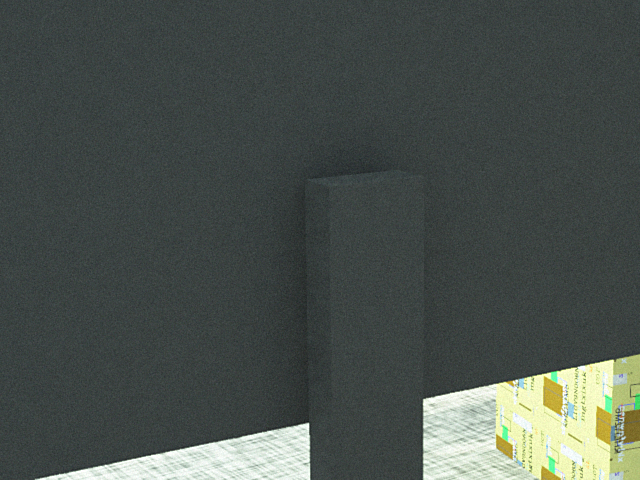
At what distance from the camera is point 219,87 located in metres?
0.600

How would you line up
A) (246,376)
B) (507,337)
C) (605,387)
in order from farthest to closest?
(605,387) → (507,337) → (246,376)

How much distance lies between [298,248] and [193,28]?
124 millimetres

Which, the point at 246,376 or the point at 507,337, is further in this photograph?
the point at 507,337

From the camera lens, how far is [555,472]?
932 mm

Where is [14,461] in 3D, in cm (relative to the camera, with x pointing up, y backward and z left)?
(-10.3, -58.4, 14.2)

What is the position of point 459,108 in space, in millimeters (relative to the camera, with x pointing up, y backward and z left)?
(70, -669, -74)

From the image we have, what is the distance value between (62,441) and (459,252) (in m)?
0.236

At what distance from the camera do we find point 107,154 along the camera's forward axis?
57.9 cm

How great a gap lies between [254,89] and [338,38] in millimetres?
52

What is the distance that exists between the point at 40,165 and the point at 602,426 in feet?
1.539

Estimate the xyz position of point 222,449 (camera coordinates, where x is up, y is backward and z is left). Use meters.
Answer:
(-0.171, -1.026, 0.080)

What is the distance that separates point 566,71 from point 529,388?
33.2cm

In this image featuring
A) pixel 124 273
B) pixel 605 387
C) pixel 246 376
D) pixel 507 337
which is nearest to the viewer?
pixel 124 273

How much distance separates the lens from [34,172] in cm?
56.4

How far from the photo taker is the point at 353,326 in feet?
2.066

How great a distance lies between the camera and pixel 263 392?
642mm

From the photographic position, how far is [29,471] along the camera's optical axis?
0.589m

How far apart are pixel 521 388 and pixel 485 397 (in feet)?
0.568

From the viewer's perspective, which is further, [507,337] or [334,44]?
[507,337]

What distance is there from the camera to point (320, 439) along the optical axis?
0.648 meters

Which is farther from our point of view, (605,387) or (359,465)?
(605,387)

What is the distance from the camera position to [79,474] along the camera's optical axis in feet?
3.214
